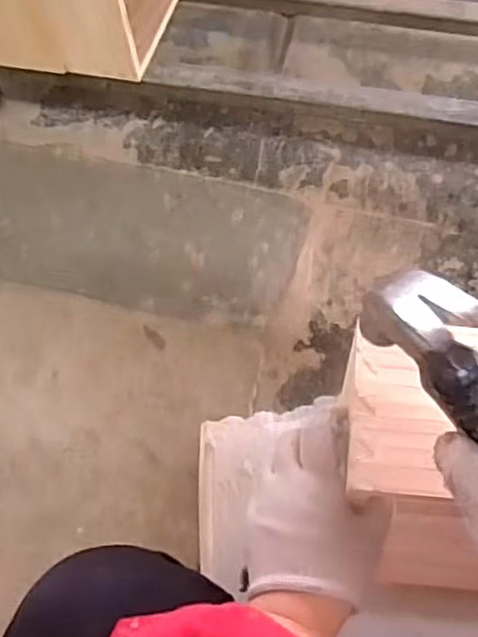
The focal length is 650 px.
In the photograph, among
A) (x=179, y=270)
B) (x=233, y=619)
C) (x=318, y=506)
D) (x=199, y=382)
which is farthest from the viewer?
(x=179, y=270)

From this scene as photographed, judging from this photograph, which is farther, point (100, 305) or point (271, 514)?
point (100, 305)

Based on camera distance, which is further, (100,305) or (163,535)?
(100,305)

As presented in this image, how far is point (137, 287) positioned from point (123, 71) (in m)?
0.32

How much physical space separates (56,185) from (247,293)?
37.4cm

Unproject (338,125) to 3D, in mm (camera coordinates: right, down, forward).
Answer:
(175, -334, 1112)

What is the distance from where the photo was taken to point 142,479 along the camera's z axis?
848 millimetres

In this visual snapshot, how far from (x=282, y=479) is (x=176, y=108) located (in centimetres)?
88.8

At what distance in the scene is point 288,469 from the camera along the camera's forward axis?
424 mm

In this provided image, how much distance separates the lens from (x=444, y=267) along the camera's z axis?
970 mm

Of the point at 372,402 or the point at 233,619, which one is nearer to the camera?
the point at 233,619

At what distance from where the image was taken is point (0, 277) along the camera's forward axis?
3.320 feet

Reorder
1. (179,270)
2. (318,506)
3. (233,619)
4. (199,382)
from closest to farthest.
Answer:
(233,619), (318,506), (199,382), (179,270)

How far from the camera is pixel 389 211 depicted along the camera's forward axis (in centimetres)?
102.6

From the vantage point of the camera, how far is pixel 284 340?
0.92 m

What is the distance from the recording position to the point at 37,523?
32.60 inches

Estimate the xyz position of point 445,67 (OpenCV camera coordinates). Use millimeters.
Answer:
(377, -457, 1146)

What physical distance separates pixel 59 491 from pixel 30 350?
8.25 inches

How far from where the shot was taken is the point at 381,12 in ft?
3.42

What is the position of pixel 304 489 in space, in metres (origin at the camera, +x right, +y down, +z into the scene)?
(0.042, 0.107, 0.409)

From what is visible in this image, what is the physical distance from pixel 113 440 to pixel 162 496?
0.10m

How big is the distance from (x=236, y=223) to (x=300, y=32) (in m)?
0.48

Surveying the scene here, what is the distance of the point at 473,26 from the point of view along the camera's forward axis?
100.5 cm
